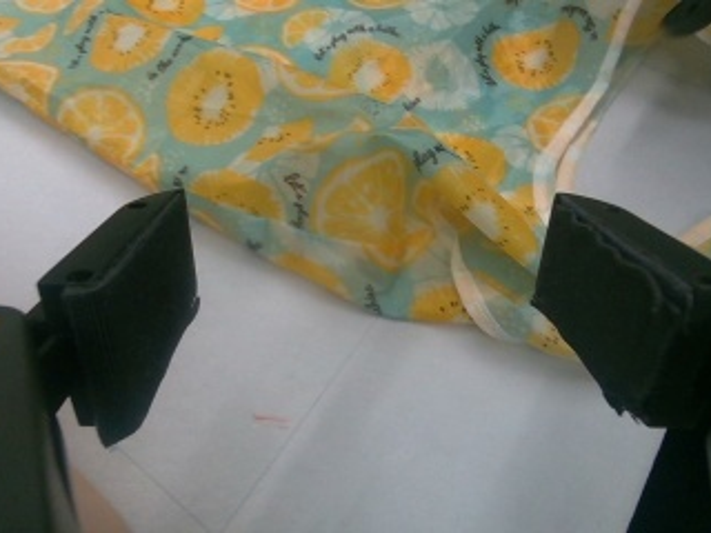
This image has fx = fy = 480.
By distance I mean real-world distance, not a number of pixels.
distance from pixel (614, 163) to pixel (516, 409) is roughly 134 millimetres
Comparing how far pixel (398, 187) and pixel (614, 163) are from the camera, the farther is pixel (614, 163).
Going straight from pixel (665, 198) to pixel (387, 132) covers 142 millimetres.
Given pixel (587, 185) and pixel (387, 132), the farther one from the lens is pixel (587, 185).
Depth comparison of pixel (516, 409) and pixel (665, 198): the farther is pixel (665, 198).
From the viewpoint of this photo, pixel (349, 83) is 253 millimetres away.
